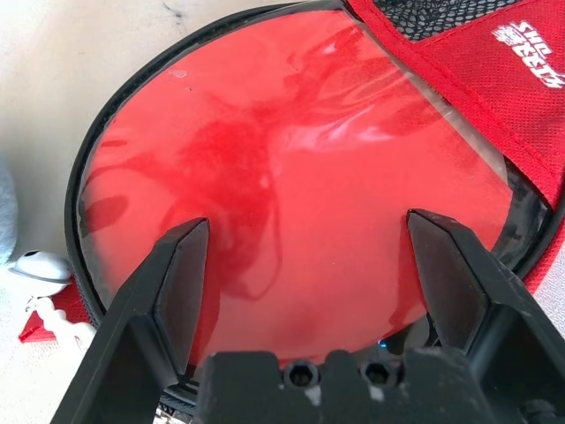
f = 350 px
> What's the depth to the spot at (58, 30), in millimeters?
around 194 millimeters
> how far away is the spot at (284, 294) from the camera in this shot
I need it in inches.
around 4.7 inches
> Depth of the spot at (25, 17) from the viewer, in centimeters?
around 20.0 centimeters
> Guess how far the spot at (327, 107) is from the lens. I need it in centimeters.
around 14.6 centimeters
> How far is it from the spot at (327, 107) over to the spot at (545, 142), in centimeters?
around 8.3 centimeters
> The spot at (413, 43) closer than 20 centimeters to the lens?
yes
